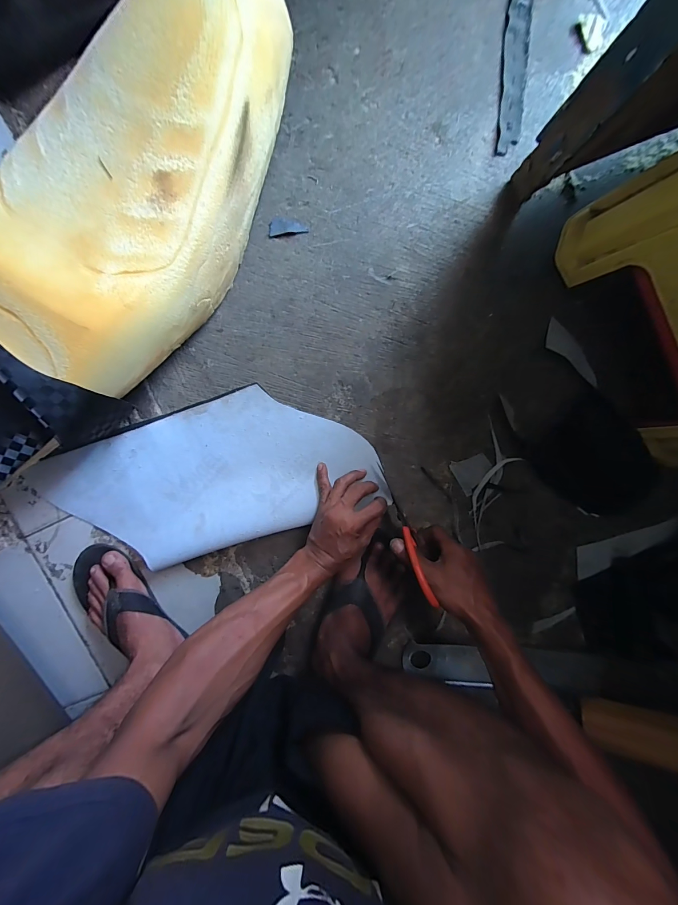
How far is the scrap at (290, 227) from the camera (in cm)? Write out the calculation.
Opposite edges: (268, 229), (308, 229)
Physical size ≈ 5.7 cm
Size in pixels = 308 − 268 = 40 px
Focal length ≈ 340 px
Depth = focal length × physical size ÷ size in pixels = 340 × 5.7 ÷ 40 = 48.5 cm
